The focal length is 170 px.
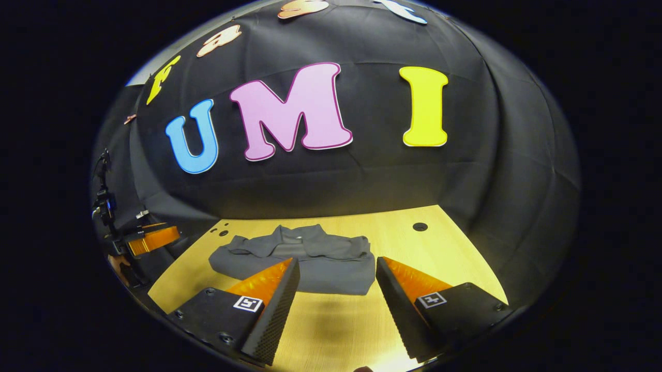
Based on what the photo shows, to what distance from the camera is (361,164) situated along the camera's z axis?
1.676 ft

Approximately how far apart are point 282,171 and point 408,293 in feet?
1.735

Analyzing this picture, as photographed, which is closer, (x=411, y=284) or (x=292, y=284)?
(x=411, y=284)

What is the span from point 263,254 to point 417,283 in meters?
0.534

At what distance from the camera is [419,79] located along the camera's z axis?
0.328 metres

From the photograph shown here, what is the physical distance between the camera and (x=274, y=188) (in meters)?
0.584

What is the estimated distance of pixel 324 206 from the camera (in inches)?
24.88

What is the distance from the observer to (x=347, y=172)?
0.531 metres

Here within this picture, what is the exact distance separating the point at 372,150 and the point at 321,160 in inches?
6.27

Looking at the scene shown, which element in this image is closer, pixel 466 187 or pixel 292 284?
pixel 292 284

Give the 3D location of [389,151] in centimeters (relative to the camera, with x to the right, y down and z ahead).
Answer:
(17.6, -13.7, 47.7)

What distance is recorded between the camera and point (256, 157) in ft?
1.635

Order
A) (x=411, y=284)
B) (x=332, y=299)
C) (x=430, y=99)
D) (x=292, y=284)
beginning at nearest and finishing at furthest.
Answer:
(x=411, y=284), (x=292, y=284), (x=332, y=299), (x=430, y=99)

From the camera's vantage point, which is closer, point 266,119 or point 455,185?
point 266,119

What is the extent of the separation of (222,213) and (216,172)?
0.880 ft

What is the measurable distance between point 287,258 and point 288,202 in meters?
0.246

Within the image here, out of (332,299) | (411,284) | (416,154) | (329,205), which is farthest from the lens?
(329,205)

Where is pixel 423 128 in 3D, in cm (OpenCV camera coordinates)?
(28.0, -21.3, 41.8)

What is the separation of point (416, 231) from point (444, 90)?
535mm

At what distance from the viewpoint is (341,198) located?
601 millimetres

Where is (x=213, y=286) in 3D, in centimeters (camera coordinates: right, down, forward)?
(-37.4, 34.4, 33.1)

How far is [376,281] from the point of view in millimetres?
330

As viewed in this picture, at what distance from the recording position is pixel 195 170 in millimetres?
499
